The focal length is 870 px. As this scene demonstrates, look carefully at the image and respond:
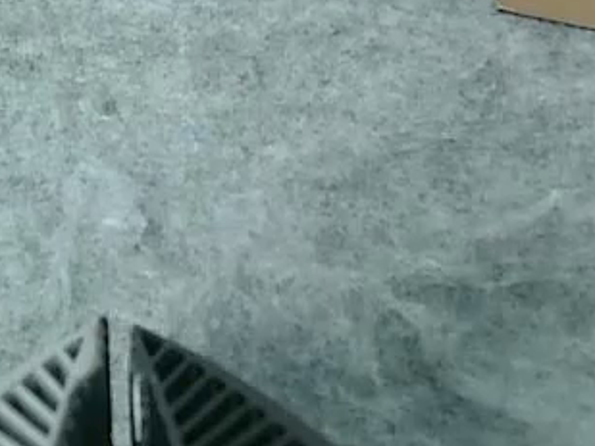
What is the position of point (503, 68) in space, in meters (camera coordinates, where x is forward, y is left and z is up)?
(0.227, -0.052, 0.039)

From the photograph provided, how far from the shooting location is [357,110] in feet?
0.708

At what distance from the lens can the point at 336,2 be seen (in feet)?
0.746

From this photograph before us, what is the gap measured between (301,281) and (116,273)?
43mm

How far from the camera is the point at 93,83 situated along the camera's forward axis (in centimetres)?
21.4

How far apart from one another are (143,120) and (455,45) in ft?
0.273

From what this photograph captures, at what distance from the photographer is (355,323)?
198 millimetres

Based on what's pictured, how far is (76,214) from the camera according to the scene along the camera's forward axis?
20.4cm

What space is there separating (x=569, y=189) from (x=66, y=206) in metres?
0.119

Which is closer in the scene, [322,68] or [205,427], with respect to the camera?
[205,427]

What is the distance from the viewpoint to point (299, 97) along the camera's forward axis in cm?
21.6

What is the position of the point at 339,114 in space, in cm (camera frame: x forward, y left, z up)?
(21.5, -1.0, 2.7)

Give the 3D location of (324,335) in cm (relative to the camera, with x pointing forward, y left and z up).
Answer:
(19.6, -0.6, -2.5)

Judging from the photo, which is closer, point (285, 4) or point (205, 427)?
point (205, 427)

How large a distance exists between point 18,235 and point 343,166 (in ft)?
0.261

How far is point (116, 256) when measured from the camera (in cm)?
20.0

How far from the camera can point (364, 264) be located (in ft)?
0.667

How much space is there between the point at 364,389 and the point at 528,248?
0.049m

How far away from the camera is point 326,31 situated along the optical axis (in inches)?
8.81

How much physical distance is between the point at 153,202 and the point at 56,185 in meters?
0.024

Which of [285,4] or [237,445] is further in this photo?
[285,4]
